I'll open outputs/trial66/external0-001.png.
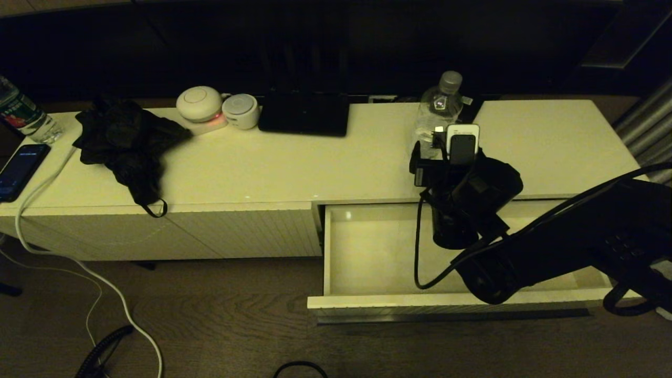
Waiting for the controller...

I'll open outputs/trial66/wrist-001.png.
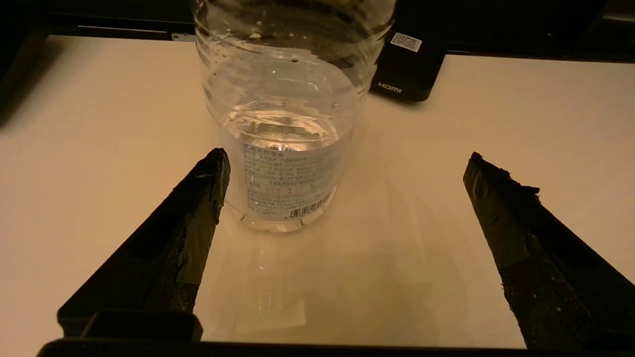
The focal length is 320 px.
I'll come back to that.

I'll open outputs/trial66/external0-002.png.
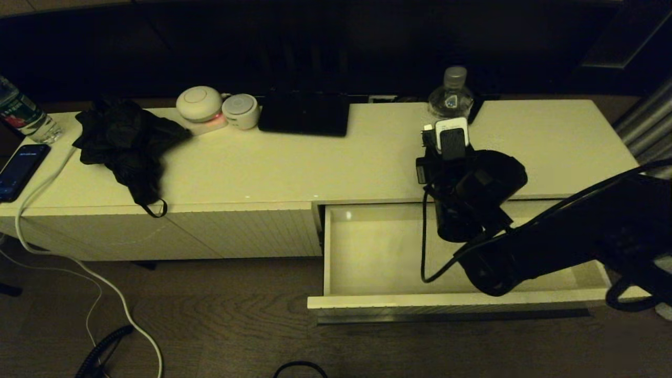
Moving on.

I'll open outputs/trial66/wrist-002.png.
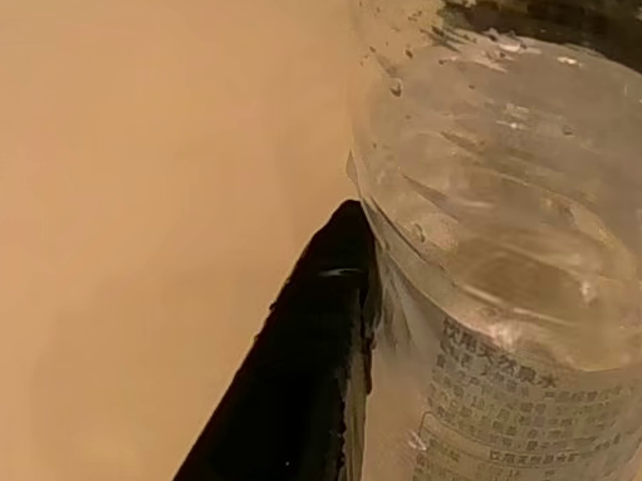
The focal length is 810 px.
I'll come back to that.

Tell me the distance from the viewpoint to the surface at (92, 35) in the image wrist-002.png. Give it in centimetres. I'd estimate 25.2 cm.
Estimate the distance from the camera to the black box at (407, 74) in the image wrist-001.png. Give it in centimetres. The depth is 26.5 cm.
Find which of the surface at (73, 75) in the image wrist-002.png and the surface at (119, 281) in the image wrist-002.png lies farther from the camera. The surface at (73, 75) in the image wrist-002.png sits farther back.
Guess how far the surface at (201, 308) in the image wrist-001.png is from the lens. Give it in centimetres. Its depth is about 15.1 cm.
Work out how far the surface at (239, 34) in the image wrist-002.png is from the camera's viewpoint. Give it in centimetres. Maybe 26.6 cm.
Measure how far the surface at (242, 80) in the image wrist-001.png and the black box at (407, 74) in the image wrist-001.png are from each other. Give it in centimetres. About 18.7 cm.
